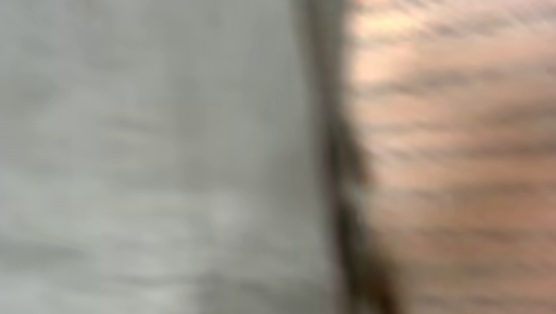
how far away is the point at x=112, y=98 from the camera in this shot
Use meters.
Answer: 0.18 meters
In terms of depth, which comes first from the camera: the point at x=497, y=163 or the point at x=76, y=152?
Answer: The point at x=497, y=163
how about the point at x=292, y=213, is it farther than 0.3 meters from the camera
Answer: No
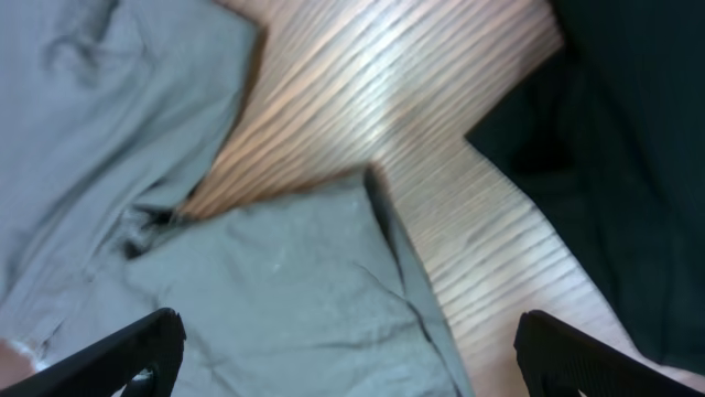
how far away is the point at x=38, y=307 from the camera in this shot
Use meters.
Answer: 0.42 meters
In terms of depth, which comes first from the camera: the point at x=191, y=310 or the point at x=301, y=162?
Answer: The point at x=301, y=162
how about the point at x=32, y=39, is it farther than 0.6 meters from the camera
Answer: No
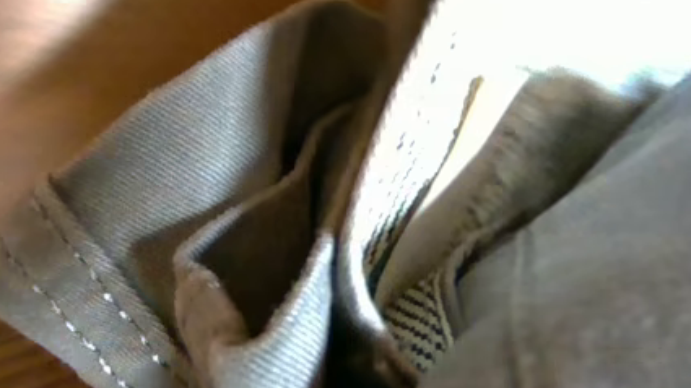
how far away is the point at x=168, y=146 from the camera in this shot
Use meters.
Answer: 0.08 meters
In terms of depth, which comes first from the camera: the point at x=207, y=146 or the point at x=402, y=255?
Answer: The point at x=207, y=146
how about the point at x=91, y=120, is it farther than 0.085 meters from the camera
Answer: Yes
